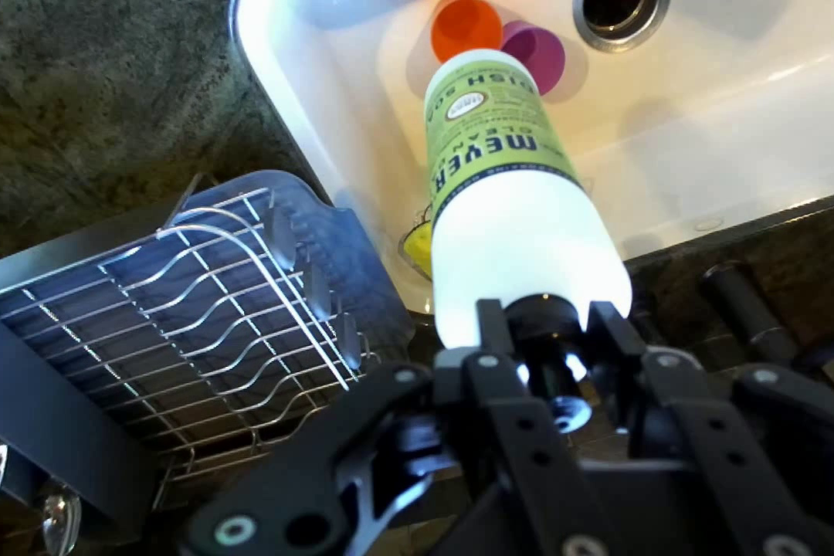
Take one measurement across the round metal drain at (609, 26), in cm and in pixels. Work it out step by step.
Actual size ≈ 9.8 cm
Opposite edges: (575, 26), (657, 26)
Apparent size = 657 - 575 = 82 px
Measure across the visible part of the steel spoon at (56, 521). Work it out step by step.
Actual size ≈ 3.7 cm
Opposite edges: (42, 521), (80, 521)
Apparent size = 80 - 42 = 38 px
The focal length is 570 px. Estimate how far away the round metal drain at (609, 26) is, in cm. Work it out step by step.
Distance from the camera = focal length * actual size / apparent size = 570 * 9.8 / 82 = 68.1 cm
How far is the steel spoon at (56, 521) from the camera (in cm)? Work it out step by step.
Distance from the camera = focal length * actual size / apparent size = 570 * 3.7 / 38 = 55.5 cm
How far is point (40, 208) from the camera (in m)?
0.547
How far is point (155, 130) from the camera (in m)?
0.501
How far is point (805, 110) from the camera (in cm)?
67.3
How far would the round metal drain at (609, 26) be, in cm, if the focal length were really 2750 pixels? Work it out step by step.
Distance from the camera = focal length * actual size / apparent size = 2750 * 9.8 / 82 = 328.7 cm
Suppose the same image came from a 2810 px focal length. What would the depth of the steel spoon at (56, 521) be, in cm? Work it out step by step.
Distance from the camera = focal length * actual size / apparent size = 2810 * 3.7 / 38 = 273.6 cm
